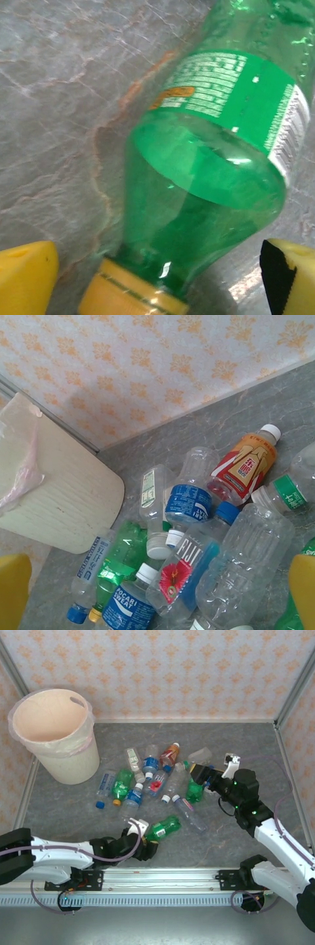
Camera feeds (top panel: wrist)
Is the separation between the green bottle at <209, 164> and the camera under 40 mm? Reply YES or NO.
NO
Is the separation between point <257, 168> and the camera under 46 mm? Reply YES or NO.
NO
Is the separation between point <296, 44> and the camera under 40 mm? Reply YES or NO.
NO
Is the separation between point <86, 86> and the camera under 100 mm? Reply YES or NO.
NO
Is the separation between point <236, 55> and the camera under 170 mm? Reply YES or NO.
YES
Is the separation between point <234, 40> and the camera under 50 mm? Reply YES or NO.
NO
